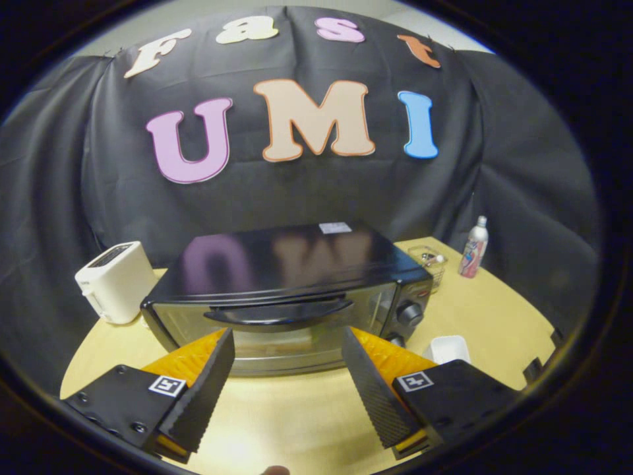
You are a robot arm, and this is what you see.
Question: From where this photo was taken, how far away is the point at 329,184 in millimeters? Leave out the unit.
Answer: 673

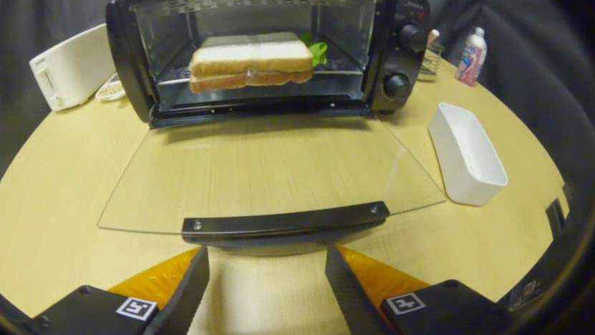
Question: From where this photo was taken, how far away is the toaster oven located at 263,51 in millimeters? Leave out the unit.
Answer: 192

